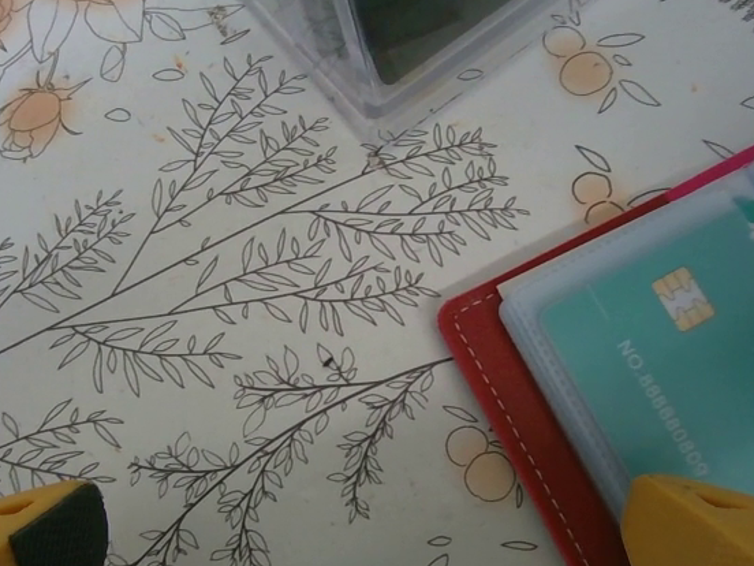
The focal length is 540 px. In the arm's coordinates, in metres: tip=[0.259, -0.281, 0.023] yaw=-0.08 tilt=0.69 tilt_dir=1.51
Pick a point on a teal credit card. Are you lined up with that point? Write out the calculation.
Teal credit card: pixel (685, 360)
Spot straight below the gripper: (363, 496)
Gap right in the image ≈ 0.062 m
Gap up in the image ≈ 0.025 m
Image right, in the arm's axes = (cos(yaw), sin(yaw)) = (cos(-0.08), sin(-0.08)) = (0.997, -0.080)
Image up, in the arm's axes = (-sin(yaw), cos(yaw)) = (0.080, 0.997)
Move = gap right × image right + gap up × image up = 0.062 × (0.997, -0.080) + 0.025 × (0.080, 0.997) = (0.064, 0.020) m
Target = tip + move = (0.259, -0.281) + (0.064, 0.020) = (0.323, -0.261) m
Distance to move = √(0.064² + 0.020²) = 0.067 m
Lined up (within 0.02 m)? 0.067 ≥ 0.02, so no
